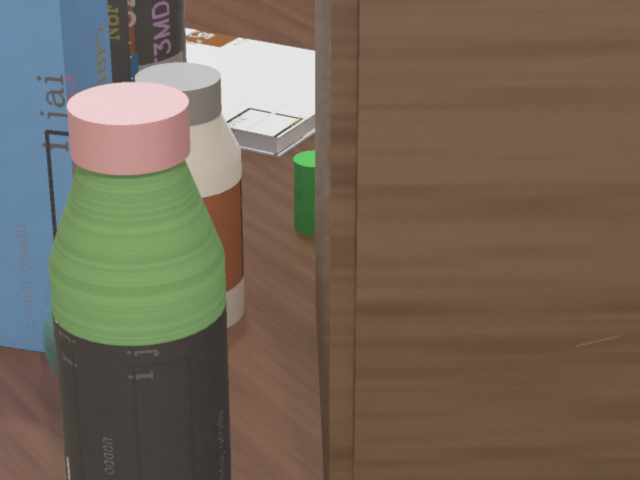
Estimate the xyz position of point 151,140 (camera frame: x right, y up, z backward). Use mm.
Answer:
(-41, 24, -369)

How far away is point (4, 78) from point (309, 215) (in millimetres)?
167

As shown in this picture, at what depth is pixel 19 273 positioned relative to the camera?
53.2 cm

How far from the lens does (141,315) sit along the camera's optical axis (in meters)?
0.380

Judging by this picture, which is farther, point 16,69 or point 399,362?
point 16,69

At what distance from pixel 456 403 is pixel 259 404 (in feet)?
0.426

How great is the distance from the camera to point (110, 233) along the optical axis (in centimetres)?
37.6

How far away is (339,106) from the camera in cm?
36.5

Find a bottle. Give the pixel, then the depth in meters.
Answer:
(139, 296), 0.377 meters

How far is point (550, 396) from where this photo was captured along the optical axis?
15.64 inches

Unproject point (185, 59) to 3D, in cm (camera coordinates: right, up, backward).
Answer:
(-5.8, 7.7, -65.5)

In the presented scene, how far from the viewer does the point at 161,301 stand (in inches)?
14.94

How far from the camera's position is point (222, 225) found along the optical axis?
54.3 centimetres

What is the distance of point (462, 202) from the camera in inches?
14.67

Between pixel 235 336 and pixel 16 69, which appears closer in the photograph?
pixel 16 69

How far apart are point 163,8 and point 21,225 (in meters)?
0.143

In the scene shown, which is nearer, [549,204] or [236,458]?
[549,204]

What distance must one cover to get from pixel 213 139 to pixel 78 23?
0.064 metres
